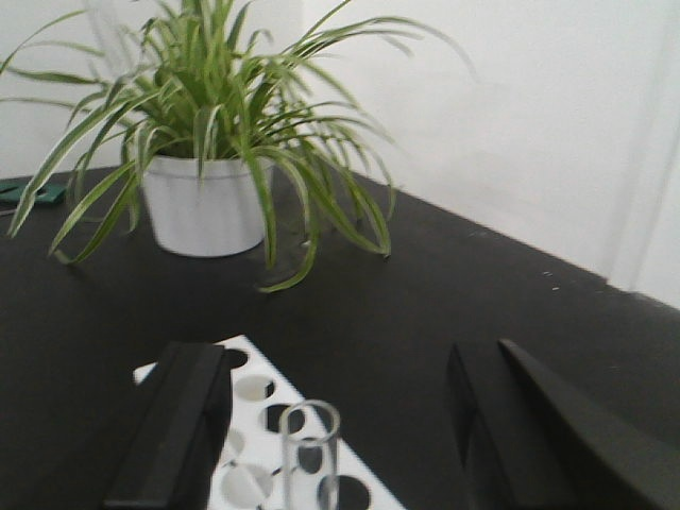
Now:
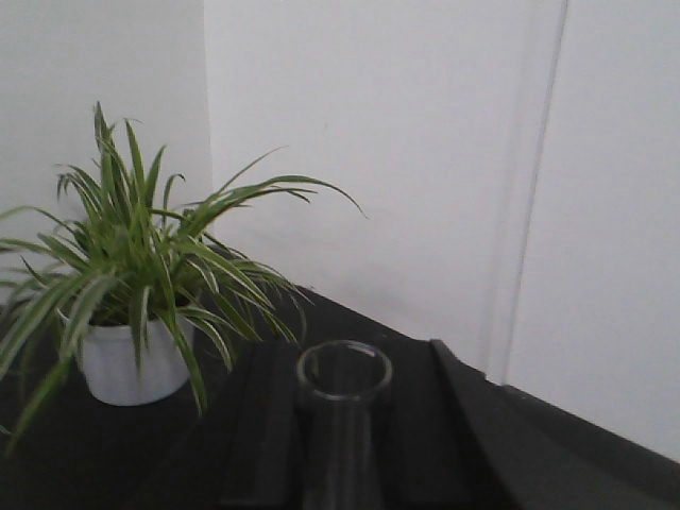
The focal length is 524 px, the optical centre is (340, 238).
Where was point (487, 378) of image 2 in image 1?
[608, 285]
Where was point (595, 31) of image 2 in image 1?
out of view
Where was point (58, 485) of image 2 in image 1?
[111, 312]
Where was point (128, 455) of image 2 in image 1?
[187, 297]
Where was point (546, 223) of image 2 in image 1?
out of view
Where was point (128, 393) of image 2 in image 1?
[194, 244]
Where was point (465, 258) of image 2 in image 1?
[600, 135]
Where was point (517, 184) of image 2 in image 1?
out of view
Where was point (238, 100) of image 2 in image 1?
out of view
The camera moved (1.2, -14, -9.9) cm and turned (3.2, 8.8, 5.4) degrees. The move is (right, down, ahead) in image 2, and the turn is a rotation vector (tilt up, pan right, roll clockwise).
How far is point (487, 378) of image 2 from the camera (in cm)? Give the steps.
Match in image 1: (608, 285)
Lens distortion: small
Without the rotation = (608, 285) rotated by (-3.2, -8.8, -5.4) degrees = (519, 290)
Parallax in y = 290 − 378 = -88 px
Pixels from centre = 290 − 238 = 52 px
Depth = (focal length × move down − pixels from centre × move ahead) ÷ parallax = (524 × (-14) − 52 × (-9.9)) ÷ (-88) = (-7336 − (-514.8)) ÷ (-88) = -6821.2 ÷ (-88) = 77.5 cm
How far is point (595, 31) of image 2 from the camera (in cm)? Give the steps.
Match in image 1: out of view, so can't triangulate
Depth ≈ 59.4 cm
